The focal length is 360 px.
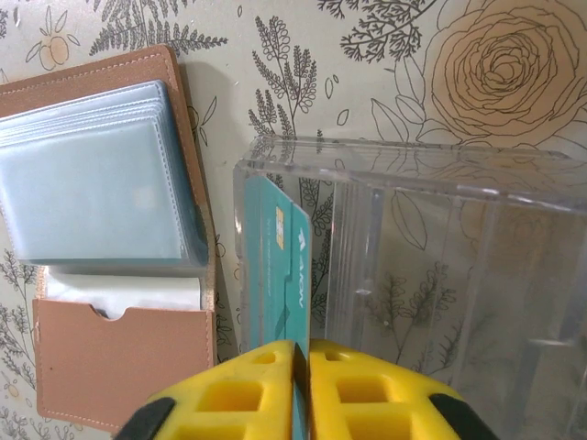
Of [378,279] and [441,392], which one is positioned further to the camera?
[378,279]

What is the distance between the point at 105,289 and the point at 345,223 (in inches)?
4.39

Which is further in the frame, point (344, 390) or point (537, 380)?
point (537, 380)

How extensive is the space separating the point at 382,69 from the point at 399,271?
0.07 m

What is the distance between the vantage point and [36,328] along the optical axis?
0.573ft

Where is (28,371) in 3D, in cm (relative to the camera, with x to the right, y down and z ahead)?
(-16.5, 9.4, 21.9)

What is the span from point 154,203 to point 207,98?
0.142 feet

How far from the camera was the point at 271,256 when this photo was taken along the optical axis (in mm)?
111

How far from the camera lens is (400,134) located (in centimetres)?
11.1

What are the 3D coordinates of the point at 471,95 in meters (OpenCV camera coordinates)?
(0.050, -0.035, 0.101)

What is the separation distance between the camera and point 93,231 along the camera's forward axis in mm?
146

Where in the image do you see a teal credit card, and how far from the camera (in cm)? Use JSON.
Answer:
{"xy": [298, 275], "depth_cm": 8.4}

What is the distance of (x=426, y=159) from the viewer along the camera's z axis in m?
0.11

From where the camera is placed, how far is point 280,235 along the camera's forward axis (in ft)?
0.32

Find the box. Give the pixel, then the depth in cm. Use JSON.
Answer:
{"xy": [413, 238], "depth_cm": 11.8}

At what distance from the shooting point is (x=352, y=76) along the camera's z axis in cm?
11.1

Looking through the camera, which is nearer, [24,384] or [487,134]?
[487,134]

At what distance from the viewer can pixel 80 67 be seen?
138mm

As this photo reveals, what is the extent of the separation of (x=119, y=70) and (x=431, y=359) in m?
0.15
